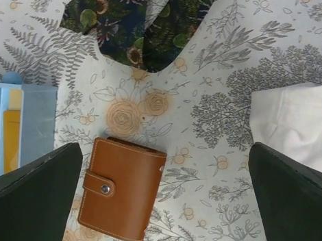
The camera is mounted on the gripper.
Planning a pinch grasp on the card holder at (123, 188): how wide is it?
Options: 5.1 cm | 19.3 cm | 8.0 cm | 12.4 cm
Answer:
8.0 cm
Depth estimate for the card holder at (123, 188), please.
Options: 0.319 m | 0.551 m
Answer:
0.319 m
